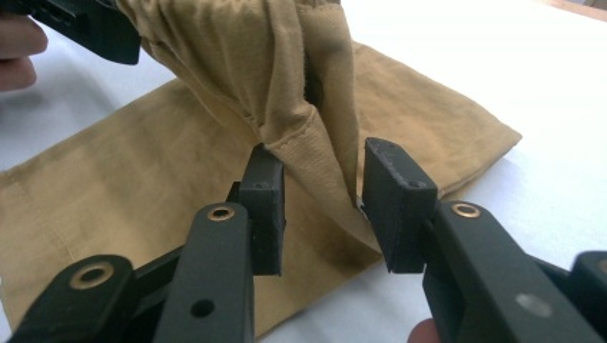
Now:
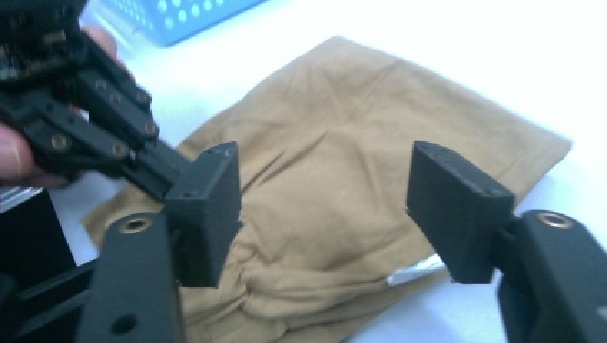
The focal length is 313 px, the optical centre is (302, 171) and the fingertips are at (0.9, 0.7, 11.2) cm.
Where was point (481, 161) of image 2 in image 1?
[438, 141]
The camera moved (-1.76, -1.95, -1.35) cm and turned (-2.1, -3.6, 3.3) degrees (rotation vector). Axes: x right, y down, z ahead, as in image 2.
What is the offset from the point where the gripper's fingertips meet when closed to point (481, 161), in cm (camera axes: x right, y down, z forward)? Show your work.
In image 1: (438, 141)
Lens distortion: small
Corrected for the turn = (438, 141) rotated by (2.1, 3.6, -3.3) degrees = (460, 120)
Shift in y = 120 - 161 = -41 px
Pixels from centre = 120 - 171 = -51 px
Depth = (focal length * move down - pixels from centre * move ahead) / shift = (313 * (-1.95) - (-51) * (-1.35)) / (-41) = (-610.35 - 68.85) / (-41) = -679.2 / (-41) = 16.6 cm
Right of the camera = (x - centre x) * depth / focal length = (481 - 302) * 16.6 / 313 = 9.5 cm
Down from the camera = (y - centre y) * depth / focal length = (161 - 171) * 16.6 / 313 = -0.5 cm
Offset = (right, down, depth) - fingertips = (9.5, -0.5, 16.6) - (0.9, 0.7, 11.2) = (8.6, -1.2, 5.4) cm
Would the fingertips close on that exact spot? no
